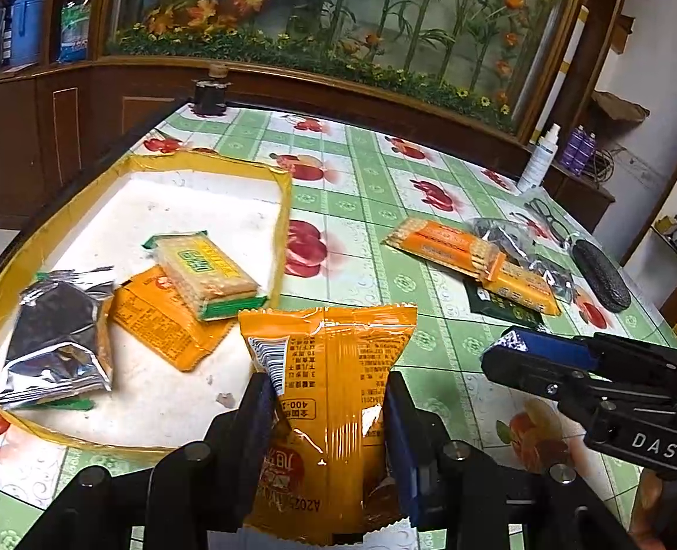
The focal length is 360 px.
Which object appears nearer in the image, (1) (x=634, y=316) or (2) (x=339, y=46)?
(1) (x=634, y=316)

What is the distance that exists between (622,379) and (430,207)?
14.65 inches

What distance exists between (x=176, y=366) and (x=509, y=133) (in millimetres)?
1629

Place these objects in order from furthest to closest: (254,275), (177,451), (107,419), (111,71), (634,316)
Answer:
(111,71), (634,316), (254,275), (107,419), (177,451)

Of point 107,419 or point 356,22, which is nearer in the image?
point 107,419

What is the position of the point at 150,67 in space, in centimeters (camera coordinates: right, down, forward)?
(-67.0, -76.2, 103.2)

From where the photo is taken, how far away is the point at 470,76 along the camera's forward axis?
4.240ft

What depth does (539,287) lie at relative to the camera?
0.345m

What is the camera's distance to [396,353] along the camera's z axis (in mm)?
122

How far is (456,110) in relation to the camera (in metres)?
1.341

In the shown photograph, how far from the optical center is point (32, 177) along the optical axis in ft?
3.431

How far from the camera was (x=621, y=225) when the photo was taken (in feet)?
4.608

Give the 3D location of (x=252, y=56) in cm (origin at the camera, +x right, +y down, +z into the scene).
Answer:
(-30.8, -80.3, 113.1)

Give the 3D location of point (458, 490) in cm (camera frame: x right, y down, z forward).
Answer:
(2.7, 4.6, 6.6)

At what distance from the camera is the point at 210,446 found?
0.077m

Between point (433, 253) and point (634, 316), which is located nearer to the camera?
point (433, 253)

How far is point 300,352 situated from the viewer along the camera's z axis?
0.386ft

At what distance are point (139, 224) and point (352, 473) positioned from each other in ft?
0.971

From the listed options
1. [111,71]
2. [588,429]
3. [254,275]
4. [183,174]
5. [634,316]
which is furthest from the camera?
[111,71]

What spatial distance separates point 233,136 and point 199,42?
35.41 inches

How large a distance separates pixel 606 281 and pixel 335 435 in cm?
52.6

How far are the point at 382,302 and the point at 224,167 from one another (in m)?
0.207

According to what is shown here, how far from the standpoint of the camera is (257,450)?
0.087 metres
